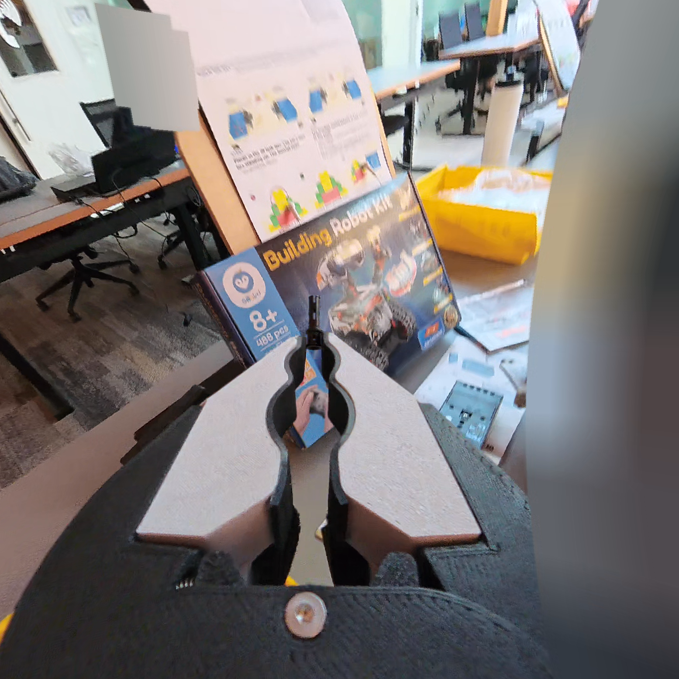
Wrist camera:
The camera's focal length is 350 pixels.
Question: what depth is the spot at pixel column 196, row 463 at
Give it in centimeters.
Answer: That's 7 cm.

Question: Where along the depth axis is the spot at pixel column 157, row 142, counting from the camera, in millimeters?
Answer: Somewhere near 1423 mm.

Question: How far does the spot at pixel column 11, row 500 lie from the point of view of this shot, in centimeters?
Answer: Its depth is about 40 cm.

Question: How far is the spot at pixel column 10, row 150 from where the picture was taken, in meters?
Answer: 3.15 m or so.

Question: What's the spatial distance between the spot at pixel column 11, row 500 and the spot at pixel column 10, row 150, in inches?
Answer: About 166 in, straight-line.

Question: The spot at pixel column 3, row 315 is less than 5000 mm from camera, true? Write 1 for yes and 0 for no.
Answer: 1

